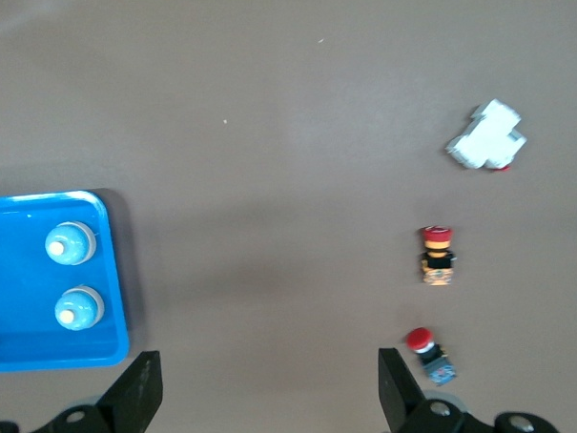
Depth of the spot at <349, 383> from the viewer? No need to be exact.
The camera is 56 cm from the spot at <349, 383>.
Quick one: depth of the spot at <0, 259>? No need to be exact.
Maybe 57 cm.
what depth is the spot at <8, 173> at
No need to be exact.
It's roughly 55 cm from the lens.
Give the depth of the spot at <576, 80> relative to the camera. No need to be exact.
47 cm.
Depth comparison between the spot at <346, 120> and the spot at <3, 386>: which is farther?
The spot at <3, 386> is further.
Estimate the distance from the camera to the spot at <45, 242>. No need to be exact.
It's 56 cm away.
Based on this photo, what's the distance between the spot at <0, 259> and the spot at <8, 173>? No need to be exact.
Looks like 13 cm.
